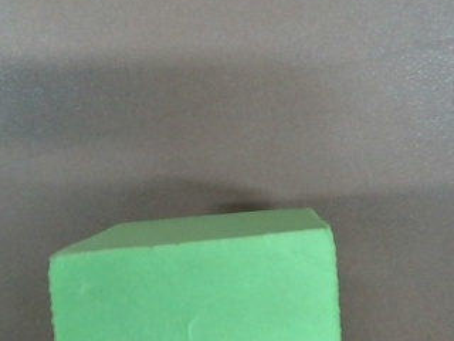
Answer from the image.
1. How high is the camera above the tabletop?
~0.204 m.
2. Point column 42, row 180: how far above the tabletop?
~0.000 m.
